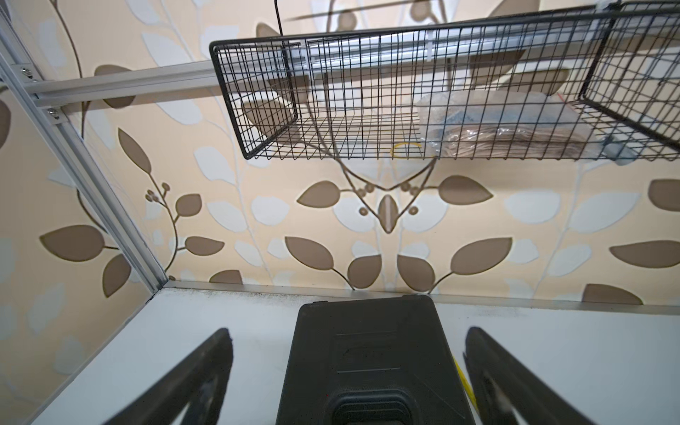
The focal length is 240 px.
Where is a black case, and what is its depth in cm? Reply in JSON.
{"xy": [372, 369], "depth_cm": 31.5}
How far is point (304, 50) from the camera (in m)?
0.298
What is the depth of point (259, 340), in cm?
45.0
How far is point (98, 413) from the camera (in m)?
0.381
